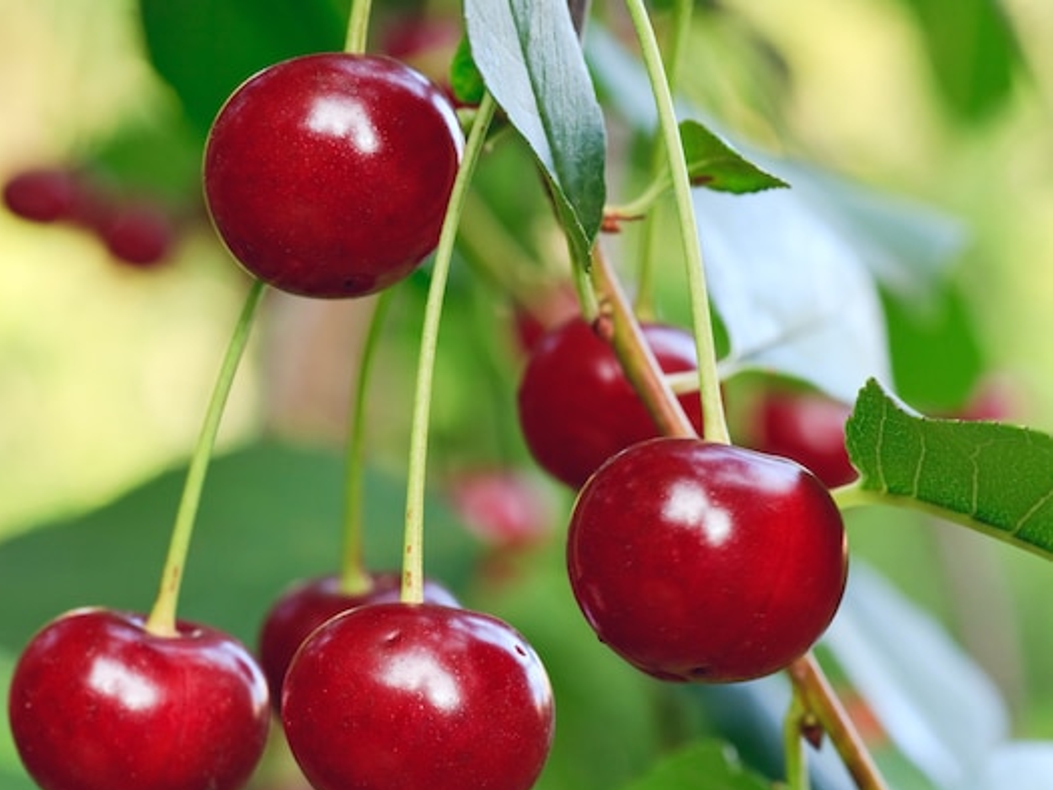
**Estimate the extra distance from the camera to pixel x=301, y=367 compared with the cherry at x=707, y=560.**
About 0.237 meters

**For this image, determine the depth of pixel x=454, y=722.**
About 0.200 meters

**Please report the distance between the lens and the cherry cluster at x=93, y=213.**
About 0.498 meters

**how far away is the blurred leaf at x=225, y=556 from the camera in this shot**
About 0.352 meters

**In the actual world, the cherry cluster at x=93, y=213 is how far from the cherry at x=707, y=560?**
About 0.315 meters

**Report the point-to-point distance between the blurred leaf at x=225, y=556 and the cherry stem at x=424, y=369.**
About 0.151 meters

**What's the depth of the cherry stem at x=424, y=369 in this frame?**
About 0.204 meters

